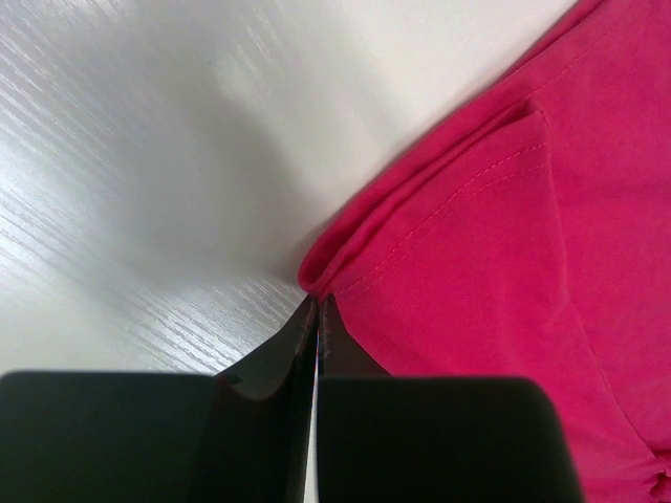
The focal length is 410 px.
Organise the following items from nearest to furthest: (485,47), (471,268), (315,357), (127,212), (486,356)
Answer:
(315,357), (127,212), (485,47), (471,268), (486,356)

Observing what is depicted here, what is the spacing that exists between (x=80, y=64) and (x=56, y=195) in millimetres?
36

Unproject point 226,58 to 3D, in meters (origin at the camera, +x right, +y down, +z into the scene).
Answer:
(-0.031, -0.056, 0.115)

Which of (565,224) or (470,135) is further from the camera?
(565,224)

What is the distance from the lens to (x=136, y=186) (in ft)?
0.396

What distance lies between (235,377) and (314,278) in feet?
0.258

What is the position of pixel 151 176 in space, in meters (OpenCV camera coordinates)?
(-0.054, -0.023, 0.121)

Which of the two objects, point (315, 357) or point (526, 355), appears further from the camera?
point (526, 355)

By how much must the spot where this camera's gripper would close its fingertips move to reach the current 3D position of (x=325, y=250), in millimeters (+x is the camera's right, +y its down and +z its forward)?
(2, -18, 2)

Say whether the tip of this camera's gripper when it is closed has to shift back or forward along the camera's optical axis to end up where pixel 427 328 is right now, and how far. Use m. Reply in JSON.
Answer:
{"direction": "forward", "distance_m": 0.029}

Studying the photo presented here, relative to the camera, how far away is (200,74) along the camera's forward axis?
0.376ft

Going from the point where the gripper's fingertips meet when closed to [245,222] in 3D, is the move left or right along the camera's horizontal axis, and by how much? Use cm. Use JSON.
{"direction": "left", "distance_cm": 2.4}

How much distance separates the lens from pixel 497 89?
0.483 feet

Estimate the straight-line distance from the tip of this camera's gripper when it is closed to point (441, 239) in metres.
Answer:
0.055

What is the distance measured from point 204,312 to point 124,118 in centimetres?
6.8

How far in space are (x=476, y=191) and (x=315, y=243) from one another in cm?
6.6

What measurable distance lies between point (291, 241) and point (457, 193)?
0.066 metres

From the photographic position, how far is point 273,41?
0.118 meters

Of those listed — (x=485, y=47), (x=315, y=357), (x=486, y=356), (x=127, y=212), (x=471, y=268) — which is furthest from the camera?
(x=486, y=356)

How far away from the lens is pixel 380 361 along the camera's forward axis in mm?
180

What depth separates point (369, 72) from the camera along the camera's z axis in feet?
0.433

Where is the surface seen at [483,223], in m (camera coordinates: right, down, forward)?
(0.060, -0.013, 0.166)

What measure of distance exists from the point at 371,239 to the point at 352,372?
7.9cm

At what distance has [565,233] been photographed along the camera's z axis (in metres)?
0.185

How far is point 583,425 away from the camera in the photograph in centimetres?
26.8

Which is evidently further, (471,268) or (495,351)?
(495,351)

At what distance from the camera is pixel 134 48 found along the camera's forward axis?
0.350 feet
